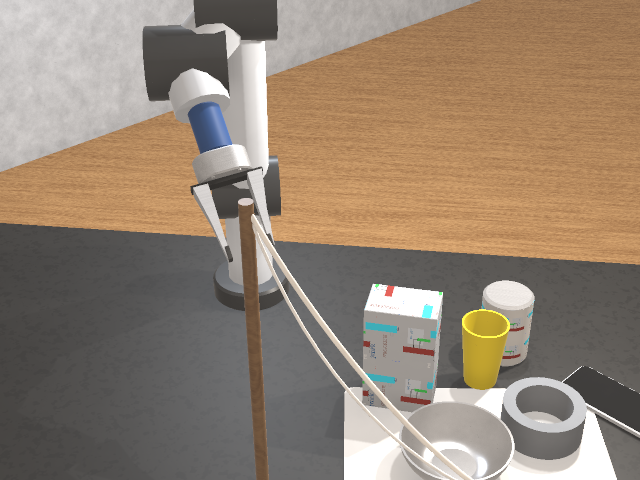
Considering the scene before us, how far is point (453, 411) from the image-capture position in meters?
1.213

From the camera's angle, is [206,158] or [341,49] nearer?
[206,158]

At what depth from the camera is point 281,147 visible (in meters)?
3.544

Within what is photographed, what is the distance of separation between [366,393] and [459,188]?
2060 mm

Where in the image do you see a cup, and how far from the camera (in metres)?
(483, 348), 1.254 metres

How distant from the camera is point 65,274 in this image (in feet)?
5.170

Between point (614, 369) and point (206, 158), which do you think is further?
point (614, 369)

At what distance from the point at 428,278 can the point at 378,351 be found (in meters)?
0.359

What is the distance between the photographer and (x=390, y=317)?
1188 millimetres

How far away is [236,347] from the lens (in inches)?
54.94

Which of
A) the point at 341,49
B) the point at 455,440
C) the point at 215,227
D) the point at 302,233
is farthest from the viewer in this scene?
the point at 341,49

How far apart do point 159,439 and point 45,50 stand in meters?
2.457

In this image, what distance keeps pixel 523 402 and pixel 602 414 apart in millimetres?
110

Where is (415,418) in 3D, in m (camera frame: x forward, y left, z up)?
(1.197, -0.126, -0.236)

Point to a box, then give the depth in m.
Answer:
(401, 346), 1.208 m

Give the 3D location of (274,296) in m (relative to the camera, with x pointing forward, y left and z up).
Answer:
(1.475, 0.074, -0.092)

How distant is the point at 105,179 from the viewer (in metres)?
3.327

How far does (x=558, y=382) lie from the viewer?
124.1 cm

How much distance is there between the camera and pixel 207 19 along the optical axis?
1140mm
